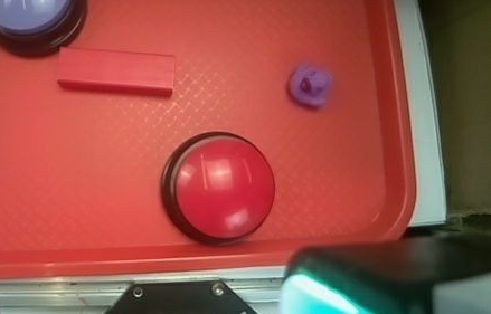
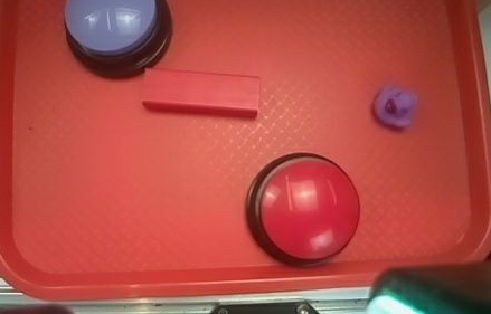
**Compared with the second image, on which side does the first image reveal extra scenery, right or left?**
right

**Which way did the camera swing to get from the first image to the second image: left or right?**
left

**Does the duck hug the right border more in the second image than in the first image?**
yes

